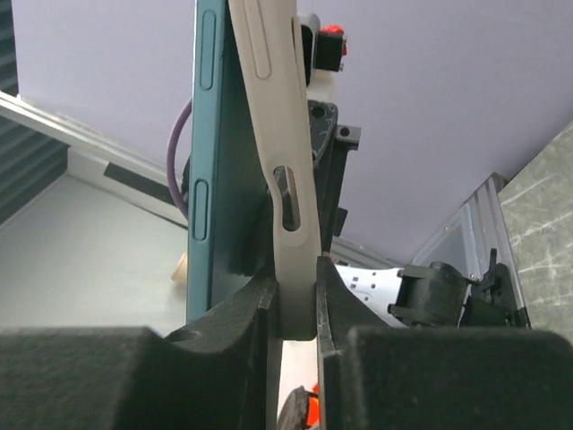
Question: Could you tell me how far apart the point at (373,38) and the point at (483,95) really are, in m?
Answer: 0.190 metres.

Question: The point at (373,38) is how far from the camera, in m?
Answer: 0.560 metres.

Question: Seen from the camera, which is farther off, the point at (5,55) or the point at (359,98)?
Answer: The point at (5,55).

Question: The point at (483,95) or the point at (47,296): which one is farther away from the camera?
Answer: The point at (47,296).

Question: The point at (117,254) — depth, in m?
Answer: 3.174 metres.

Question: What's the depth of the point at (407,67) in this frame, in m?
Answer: 0.576 metres.

